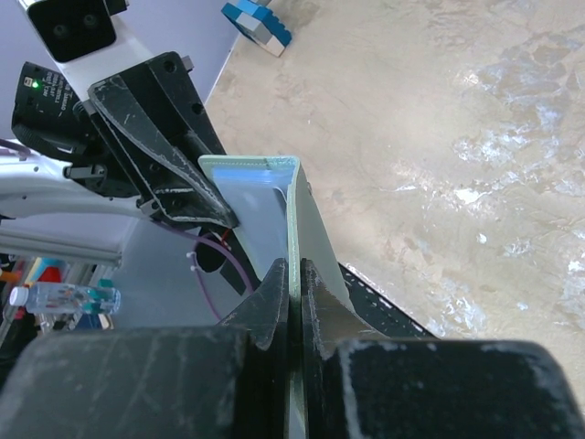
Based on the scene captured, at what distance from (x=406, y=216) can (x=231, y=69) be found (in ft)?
1.554

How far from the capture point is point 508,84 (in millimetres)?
367

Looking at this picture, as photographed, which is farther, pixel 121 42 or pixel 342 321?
pixel 121 42

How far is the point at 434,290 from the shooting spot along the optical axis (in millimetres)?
372

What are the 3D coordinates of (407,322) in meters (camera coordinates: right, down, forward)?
(0.114, 0.103, 0.379)

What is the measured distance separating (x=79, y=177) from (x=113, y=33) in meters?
0.176

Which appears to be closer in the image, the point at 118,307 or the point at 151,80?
the point at 151,80

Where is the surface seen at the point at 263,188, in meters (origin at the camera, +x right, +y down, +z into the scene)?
(-0.018, -0.018, 0.175)

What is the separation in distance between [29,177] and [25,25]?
32.0 cm

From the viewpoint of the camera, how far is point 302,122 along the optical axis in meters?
0.538

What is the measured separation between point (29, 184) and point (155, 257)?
1.096ft

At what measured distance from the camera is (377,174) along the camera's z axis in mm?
441

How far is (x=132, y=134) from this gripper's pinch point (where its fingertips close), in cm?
14.3

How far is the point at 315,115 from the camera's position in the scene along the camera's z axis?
52.5 centimetres

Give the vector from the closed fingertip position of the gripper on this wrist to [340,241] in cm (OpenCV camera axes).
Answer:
(5.3, 0.3, 30.5)

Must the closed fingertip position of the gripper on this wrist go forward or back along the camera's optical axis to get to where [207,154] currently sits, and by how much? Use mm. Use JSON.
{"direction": "forward", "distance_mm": 76}

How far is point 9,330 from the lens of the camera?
131.2 centimetres

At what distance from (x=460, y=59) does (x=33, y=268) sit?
134.3cm

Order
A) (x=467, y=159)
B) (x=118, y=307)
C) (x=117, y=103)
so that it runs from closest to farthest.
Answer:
1. (x=117, y=103)
2. (x=467, y=159)
3. (x=118, y=307)

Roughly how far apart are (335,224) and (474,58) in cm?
24.7

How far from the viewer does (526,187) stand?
1.111 ft

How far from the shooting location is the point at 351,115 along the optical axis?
1.591 feet

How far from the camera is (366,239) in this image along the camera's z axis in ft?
1.420

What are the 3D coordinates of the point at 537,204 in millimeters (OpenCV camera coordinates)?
(220, -19, 330)

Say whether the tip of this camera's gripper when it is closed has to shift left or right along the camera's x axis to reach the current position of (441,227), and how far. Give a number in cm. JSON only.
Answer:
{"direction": "right", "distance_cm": 15.2}

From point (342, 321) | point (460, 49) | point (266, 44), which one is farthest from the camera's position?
point (266, 44)

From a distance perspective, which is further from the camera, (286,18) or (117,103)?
(286,18)
